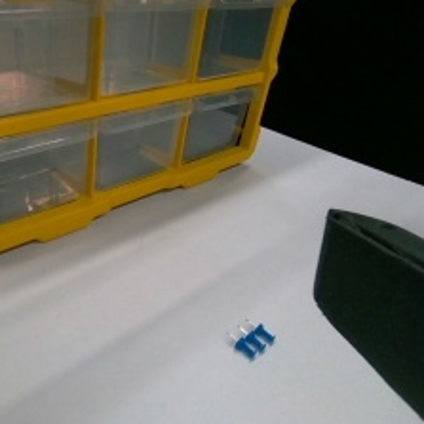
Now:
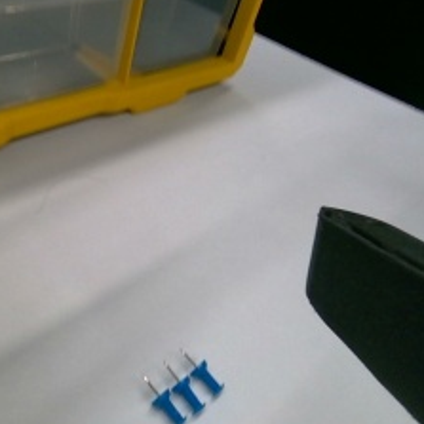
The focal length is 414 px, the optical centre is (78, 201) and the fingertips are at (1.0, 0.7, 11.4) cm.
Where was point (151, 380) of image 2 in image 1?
[232, 335]
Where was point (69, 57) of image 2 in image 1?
[136, 154]
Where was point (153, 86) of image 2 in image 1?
[196, 169]
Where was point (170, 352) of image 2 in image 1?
[239, 321]
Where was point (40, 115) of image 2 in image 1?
[128, 192]
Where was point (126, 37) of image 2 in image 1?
[177, 139]
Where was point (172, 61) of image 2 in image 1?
[206, 152]
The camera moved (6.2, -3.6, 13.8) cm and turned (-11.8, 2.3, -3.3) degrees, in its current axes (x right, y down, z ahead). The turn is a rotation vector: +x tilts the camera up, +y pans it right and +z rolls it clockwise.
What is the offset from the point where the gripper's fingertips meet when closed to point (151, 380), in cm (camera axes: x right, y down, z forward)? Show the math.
In image 1: (232, 335)
Lens distortion: small
With the camera's turn undone = (232, 335) rotated by (11.8, -2.3, 3.3) degrees = (202, 252)
Shift in y = 252 - 380 = -128 px
Pixels from centre = 252 - 201 = 51 px
Depth = (focal length * move down - pixels from centre * move ahead) / shift = (414 * (-3.6) - 51 * 13.8) / (-128) = (-1490.4 - 703.8) / (-128) = -2194.2 / (-128) = 17.1 cm
Right of the camera = (x - centre x) * depth / focal length = (151 - 78) * 17.1 / 414 = 3.0 cm
Down from the camera = (y - centre y) * depth / focal length = (380 - 201) * 17.1 / 414 = 7.4 cm
Offset = (right, down, depth) - fingertips = (3.0, 7.4, 17.1) - (1.0, 0.7, 11.4) = (2.0, 6.7, 5.7) cm
If I closed now, would that point be between the fingertips? no
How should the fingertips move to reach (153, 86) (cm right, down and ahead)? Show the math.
In image 1: (196, 169)
Lens distortion: small
With the camera's turn undone = (196, 169) rotated by (11.8, -2.3, 3.3) degrees = (186, 88)
Shift in x = 186 - 153 = 33 px
Pixels from centre = 186 - 78 = 108 px
Depth = (focal length * move right - pixels from centre * move ahead) / shift = (414 * 6.2 - 108 * 13.8) / 33 = (2566.8 - 1490.4) / 33 = 1076.4 / 33 = 32.6 cm
Right of the camera = (x - centre x) * depth / focal length = (153 - 78) * 32.6 / 414 = 5.9 cm
Down from the camera = (y - centre y) * depth / focal length = (86 - 201) * 32.6 / 414 = -9.1 cm
Offset = (right, down, depth) - fingertips = (5.9, -9.1, 32.6) - (1.0, 0.7, 11.4) = (4.9, -9.8, 21.2) cm
If I closed now, would that point be between the fingertips? no
